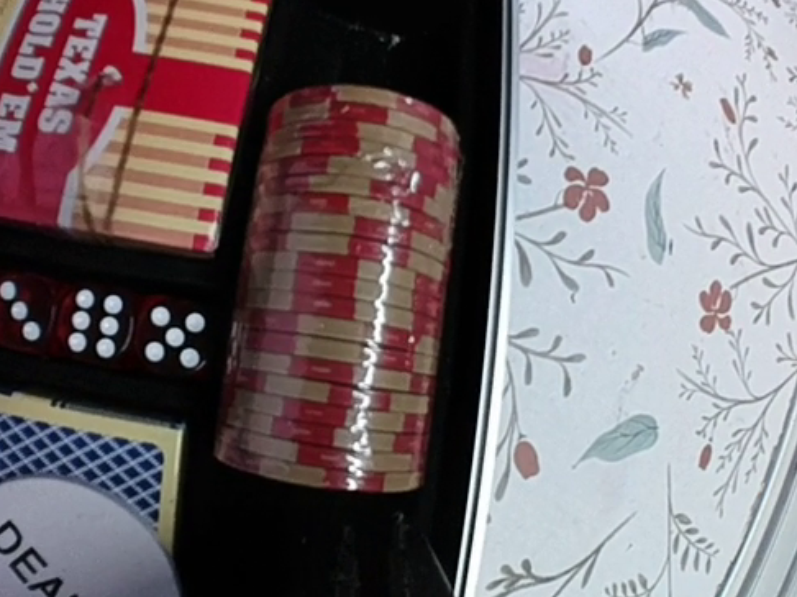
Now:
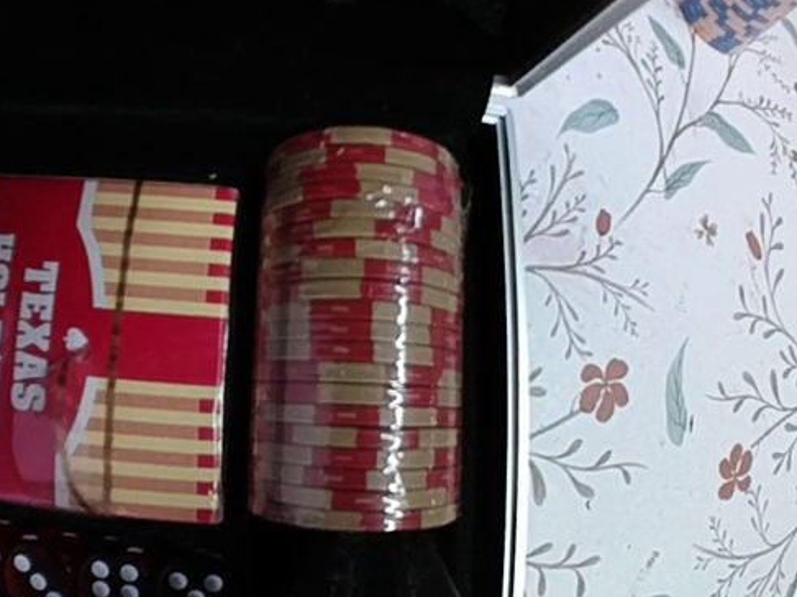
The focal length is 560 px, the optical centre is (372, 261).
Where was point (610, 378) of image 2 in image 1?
[592, 183]
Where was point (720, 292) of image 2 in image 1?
[696, 140]
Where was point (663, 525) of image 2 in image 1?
[646, 339]
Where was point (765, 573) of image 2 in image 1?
[748, 424]
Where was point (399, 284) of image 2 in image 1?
moved
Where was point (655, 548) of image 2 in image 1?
[639, 362]
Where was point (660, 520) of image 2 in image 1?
[643, 333]
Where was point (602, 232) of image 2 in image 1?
[584, 62]
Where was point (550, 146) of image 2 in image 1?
out of view
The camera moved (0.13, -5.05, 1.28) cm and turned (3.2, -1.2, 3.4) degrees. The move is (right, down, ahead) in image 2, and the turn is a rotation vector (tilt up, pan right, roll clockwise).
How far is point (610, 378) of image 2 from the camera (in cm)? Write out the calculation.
In image 1: (592, 183)
Lens distortion: too large to triangulate
Estimated depth ~ 14.3 cm
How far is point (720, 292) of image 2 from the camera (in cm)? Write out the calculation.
In image 1: (696, 140)
Lens distortion: too large to triangulate
Estimated depth ~ 15.9 cm
